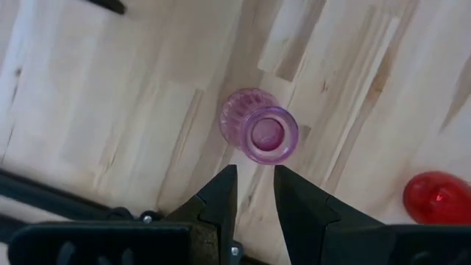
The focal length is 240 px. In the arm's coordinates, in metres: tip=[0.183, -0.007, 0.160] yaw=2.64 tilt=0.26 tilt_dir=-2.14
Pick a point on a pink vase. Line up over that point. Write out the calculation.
Pink vase: at (259, 136)
Spot straight below the gripper: (253, 161)
Offset right in the picture ≈ 0.003 m
Offset up in the picture ≈ 0.014 m
Picture right, in the arm's axes = (cos(yaw), sin(yaw)) = (cos(2.64), sin(2.64)) = (-0.877, 0.481)
Picture up, in the arm's axes = (-sin(yaw), cos(yaw)) = (-0.481, -0.877)
Move = offset right * picture right + offset up * picture up = 0.003 * (-0.877, 0.481) + 0.014 * (-0.481, -0.877) = (-0.009, -0.011) m
Target = tip + move = (0.183, -0.007) + (-0.009, -0.011) = (0.174, -0.018) m
Distance to move = sqrt((-0.009)^2 + (-0.011)^2) = 0.014 m
Already lined up (within 0.02 m)? 0.014 < 0.02, so yes
